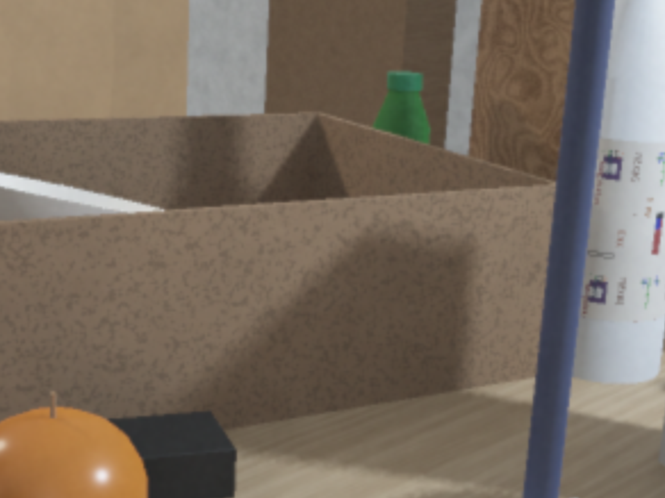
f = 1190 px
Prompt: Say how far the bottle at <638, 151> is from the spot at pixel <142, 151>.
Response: Around 37.1 cm

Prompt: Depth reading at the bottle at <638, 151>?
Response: Around 69.5 cm

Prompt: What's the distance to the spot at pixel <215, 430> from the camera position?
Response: Around 56.2 cm

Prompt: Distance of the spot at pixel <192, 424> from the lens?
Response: Around 56.8 cm

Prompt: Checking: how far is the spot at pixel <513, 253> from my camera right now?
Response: Around 69.9 cm

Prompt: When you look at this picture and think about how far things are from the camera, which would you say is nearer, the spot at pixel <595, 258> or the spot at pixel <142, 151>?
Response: The spot at pixel <595, 258>

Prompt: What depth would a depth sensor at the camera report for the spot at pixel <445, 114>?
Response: Around 285.6 cm

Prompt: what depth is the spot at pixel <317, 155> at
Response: Around 95.5 cm

